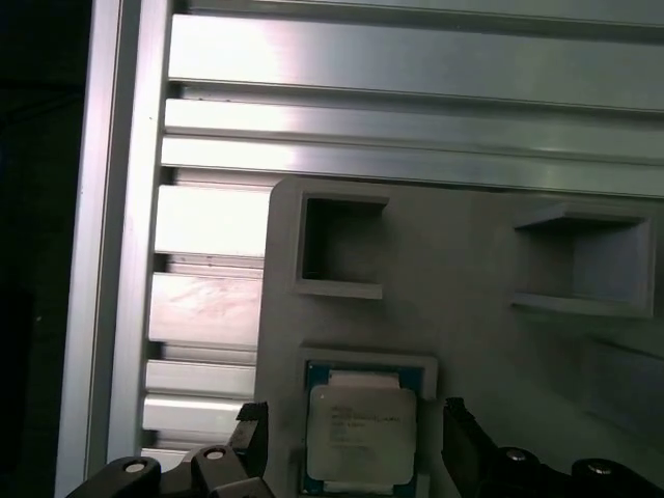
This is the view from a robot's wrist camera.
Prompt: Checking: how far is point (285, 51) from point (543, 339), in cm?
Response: 17.3

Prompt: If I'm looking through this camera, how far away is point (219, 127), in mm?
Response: 188

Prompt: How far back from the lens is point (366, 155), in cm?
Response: 18.7

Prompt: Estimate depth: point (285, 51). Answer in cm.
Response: 18.8

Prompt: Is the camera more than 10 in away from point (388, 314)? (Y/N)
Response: N

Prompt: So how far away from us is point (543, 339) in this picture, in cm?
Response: 17.8

